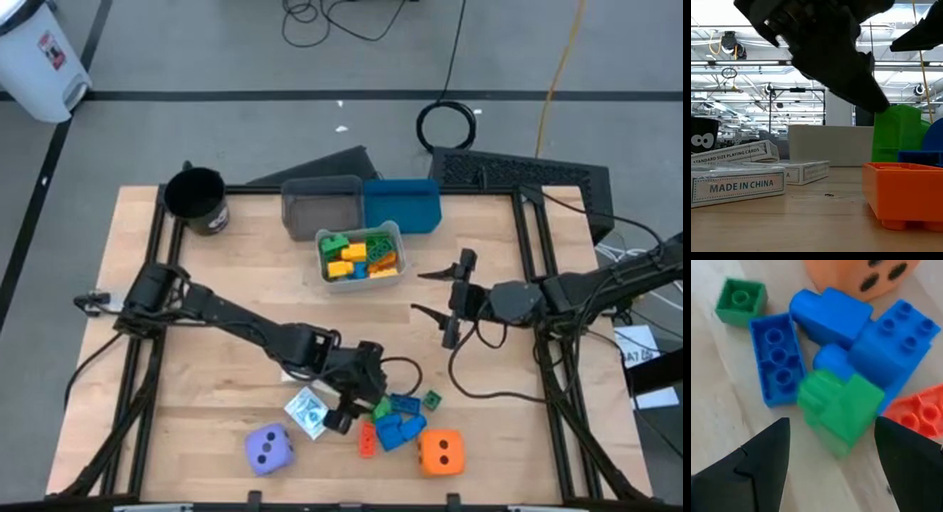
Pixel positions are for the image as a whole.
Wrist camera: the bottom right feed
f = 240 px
Tell me how to nudge the arm so it's aiming right at the flat blue block at column 774, row 359. Roughly is fine. -> Left: 4 centimeters; up: 1 centimeter
Report fingertip-to-small green block at column 740, row 300 range. Roughly is fine. -> 13 centimeters
From the jaws, how far left or right is the flat orange-red block at column 935, row 407? Roughly is fine. -> Right: 7 centimeters
